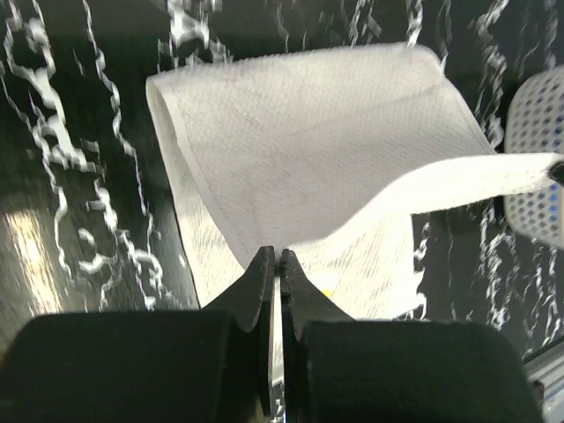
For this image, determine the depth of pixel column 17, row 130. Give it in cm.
It's about 21.3cm away.
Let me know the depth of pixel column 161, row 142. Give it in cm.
About 24.9cm from the camera.
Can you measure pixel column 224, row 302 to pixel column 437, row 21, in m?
Straight line: 0.378m.
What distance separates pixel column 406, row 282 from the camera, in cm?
38.3cm, roughly.
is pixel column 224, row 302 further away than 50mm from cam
yep
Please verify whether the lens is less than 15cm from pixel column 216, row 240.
nope
